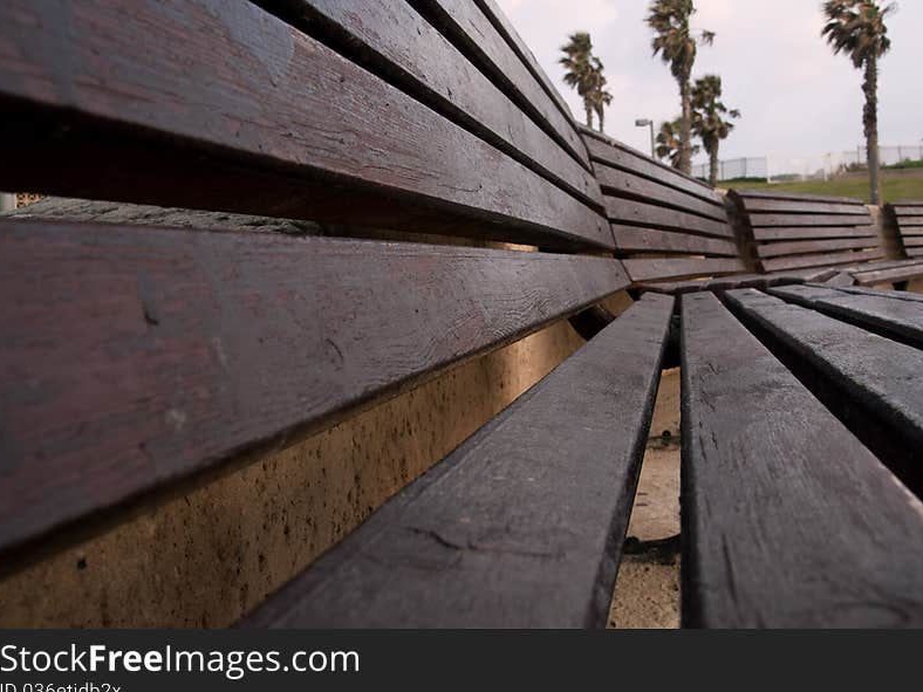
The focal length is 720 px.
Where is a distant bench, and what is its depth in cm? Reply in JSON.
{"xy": [825, 239], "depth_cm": 487.2}
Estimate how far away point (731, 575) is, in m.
0.77
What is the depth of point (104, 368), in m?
0.76
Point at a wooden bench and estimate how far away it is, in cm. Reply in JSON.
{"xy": [669, 225], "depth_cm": 309.5}
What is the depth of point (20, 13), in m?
0.76
